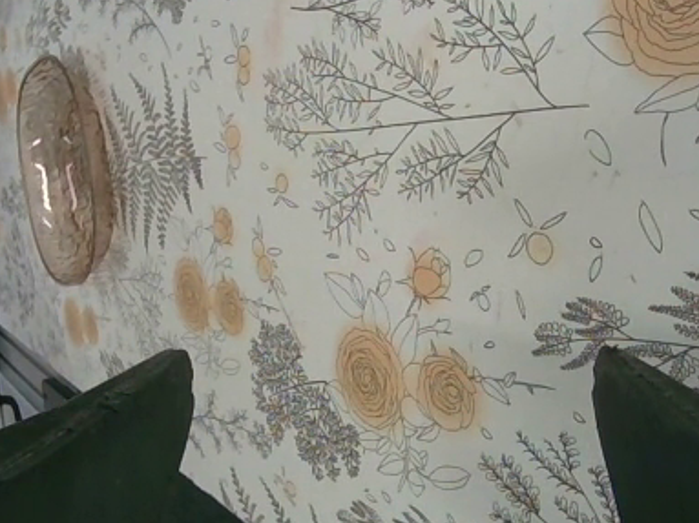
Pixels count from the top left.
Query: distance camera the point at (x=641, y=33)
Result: 6.6 inches
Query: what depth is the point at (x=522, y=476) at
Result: 8.5 inches
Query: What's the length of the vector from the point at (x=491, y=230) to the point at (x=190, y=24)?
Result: 8.0 inches
